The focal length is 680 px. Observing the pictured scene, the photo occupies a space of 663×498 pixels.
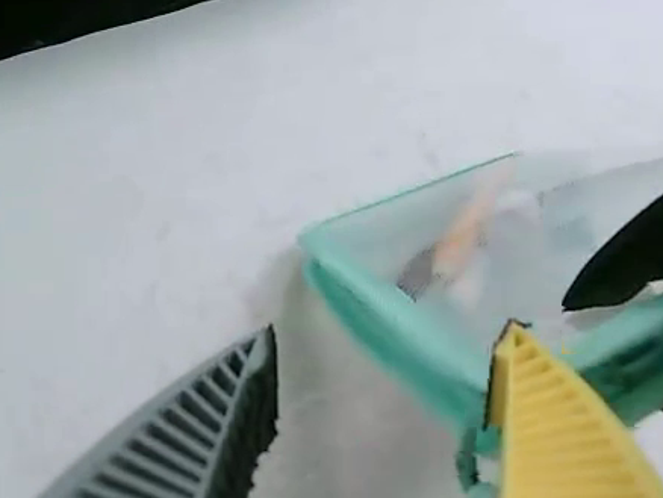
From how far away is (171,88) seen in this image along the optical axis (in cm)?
41.3

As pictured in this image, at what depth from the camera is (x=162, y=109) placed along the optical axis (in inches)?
15.72

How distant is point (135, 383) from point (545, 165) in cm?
22.5

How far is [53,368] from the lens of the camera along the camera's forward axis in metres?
0.285

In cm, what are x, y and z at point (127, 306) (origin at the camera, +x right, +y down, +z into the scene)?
(-9.1, 2.6, 30.5)

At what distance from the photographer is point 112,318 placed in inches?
11.84

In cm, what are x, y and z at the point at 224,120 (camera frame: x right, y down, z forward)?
(-6.2, -7.4, 39.0)

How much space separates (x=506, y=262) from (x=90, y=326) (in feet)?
0.611

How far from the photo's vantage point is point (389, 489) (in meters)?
0.245

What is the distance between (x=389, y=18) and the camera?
454mm

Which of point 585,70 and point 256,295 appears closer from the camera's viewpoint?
point 256,295

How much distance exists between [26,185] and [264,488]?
0.215 meters

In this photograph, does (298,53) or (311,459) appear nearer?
(311,459)

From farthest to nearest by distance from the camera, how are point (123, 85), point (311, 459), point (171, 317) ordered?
point (123, 85), point (171, 317), point (311, 459)

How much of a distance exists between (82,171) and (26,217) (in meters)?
0.039

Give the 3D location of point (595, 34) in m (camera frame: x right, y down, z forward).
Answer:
(0.167, -0.136, 0.429)

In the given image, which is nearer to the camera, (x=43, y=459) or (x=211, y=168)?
(x=43, y=459)

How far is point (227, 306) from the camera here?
0.302m

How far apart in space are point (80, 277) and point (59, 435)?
0.079 metres

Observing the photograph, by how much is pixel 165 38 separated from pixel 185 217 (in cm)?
17.2

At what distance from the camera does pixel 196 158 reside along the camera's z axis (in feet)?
1.211

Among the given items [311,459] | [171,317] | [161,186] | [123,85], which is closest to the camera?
[311,459]

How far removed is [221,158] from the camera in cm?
36.8
